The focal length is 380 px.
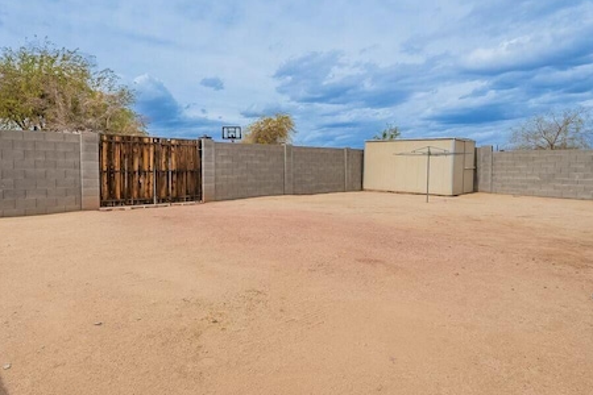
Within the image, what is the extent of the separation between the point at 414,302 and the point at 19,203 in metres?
7.54

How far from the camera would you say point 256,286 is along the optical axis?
345 centimetres

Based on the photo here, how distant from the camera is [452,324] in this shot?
291 cm

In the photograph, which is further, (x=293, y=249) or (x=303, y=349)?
(x=293, y=249)

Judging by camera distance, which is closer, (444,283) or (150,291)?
(150,291)

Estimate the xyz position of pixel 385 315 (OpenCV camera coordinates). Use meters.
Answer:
(0.63, 0.86, 2.97)

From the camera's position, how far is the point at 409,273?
4.14 metres

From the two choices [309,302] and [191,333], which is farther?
[309,302]

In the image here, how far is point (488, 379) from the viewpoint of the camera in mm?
2222

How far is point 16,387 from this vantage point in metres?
1.76

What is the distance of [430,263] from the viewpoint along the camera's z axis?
456 cm

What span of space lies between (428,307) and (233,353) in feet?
5.49

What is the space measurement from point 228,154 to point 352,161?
23.7 ft

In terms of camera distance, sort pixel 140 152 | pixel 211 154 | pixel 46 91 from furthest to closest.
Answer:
pixel 46 91
pixel 211 154
pixel 140 152

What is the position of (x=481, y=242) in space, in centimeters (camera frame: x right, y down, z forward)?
(261, 64, 594)

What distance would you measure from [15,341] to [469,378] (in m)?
2.62

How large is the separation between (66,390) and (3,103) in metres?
14.3

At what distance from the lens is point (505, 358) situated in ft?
8.12

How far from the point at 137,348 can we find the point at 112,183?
7324 mm

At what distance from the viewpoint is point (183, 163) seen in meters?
10.2

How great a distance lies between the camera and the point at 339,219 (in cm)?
801

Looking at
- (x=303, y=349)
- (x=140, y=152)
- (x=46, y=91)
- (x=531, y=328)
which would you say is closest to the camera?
(x=303, y=349)

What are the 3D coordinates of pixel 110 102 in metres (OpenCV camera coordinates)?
(-7.40, -3.78, 14.22)
